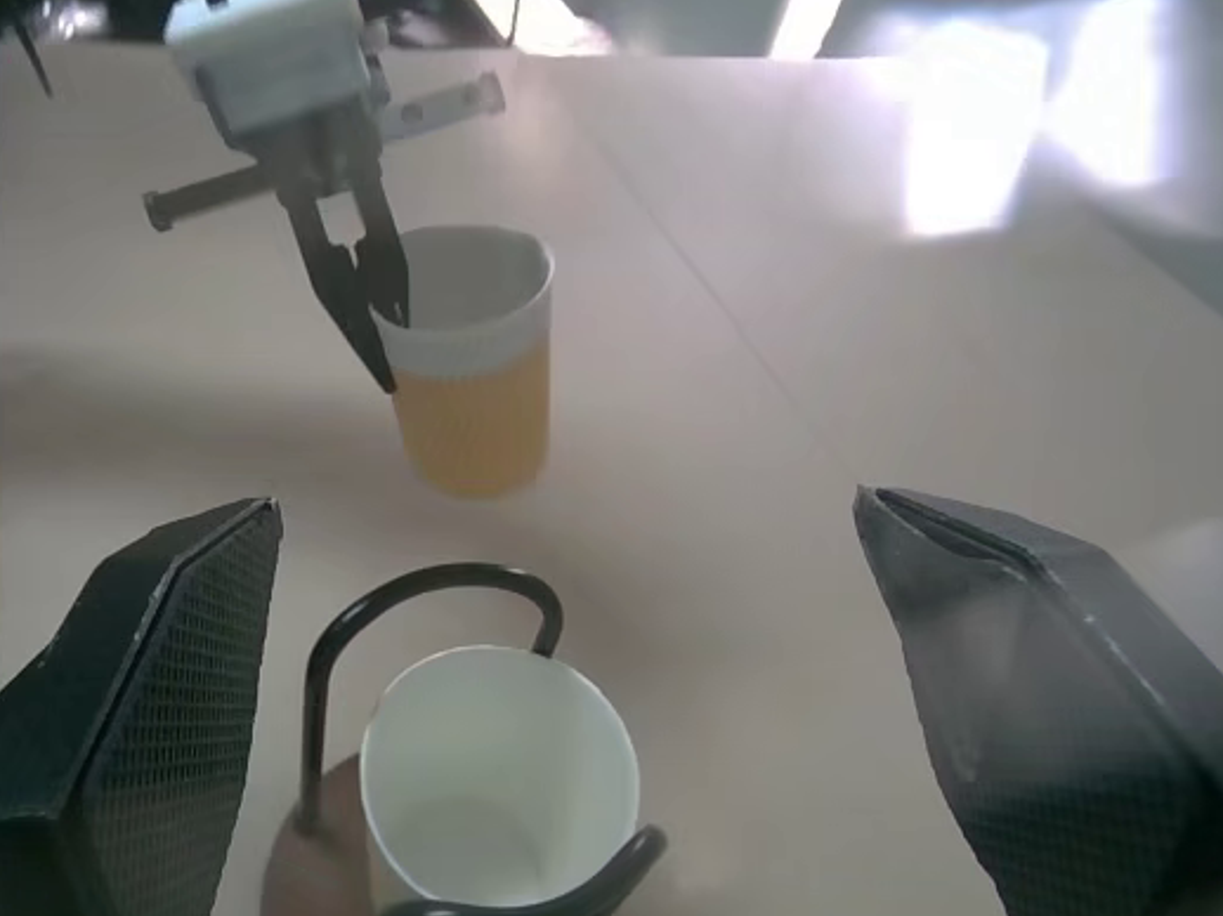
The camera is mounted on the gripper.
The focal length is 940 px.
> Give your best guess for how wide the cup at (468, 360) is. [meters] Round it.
0.05 m
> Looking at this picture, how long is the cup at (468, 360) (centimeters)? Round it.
10 cm
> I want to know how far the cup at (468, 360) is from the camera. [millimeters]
298 mm
